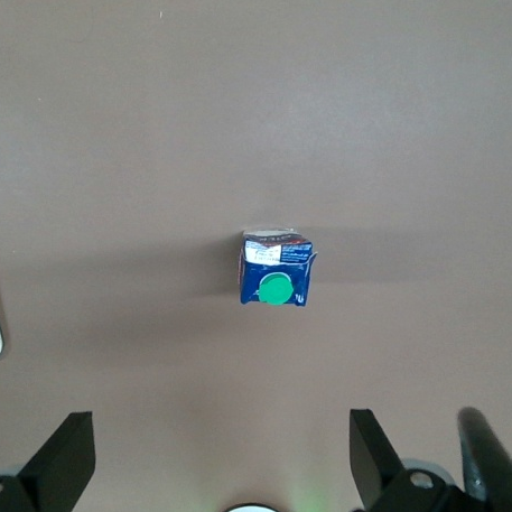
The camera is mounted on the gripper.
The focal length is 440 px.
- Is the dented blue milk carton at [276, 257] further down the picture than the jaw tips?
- No
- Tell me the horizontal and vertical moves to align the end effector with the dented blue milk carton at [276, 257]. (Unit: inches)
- Right by 1.5 inches, then up by 1.2 inches
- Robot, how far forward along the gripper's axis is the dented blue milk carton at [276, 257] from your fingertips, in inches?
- Approx. 10.4 inches
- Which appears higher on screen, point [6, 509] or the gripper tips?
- The gripper tips
